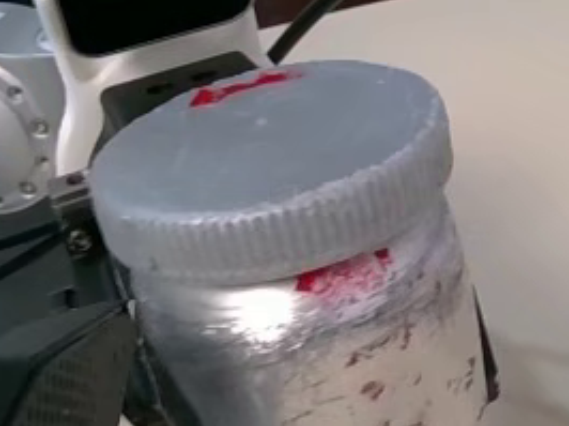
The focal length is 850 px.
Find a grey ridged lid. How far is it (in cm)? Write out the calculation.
Position in the image: (272, 174)
Edge pixels: (102, 226), (445, 120)
Span in the image = √((445 - 102)² + (226 - 120)²) = 359 px
True span ≈ 4.4 cm
Depth = focal length · true span / span in the image = 850 · 4.4 / 359 = 10.4 cm
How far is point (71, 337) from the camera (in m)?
0.085
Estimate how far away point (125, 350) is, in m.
0.103
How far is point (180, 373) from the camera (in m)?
0.110
